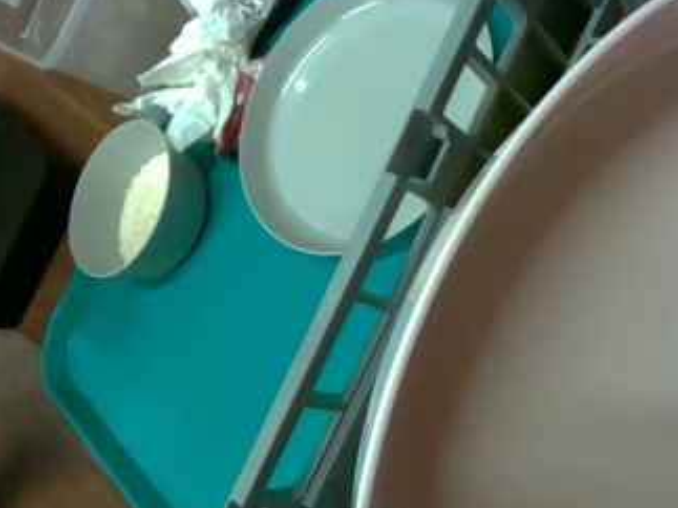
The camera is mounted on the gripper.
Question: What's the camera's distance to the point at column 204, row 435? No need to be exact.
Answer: 46 cm.

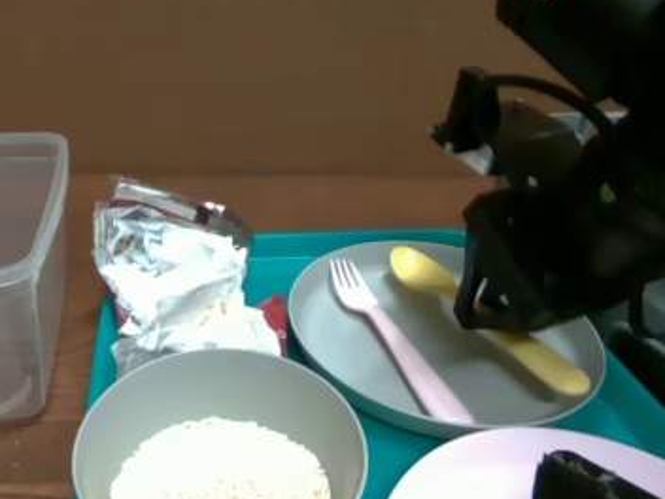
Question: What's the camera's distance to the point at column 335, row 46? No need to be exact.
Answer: 58 cm.

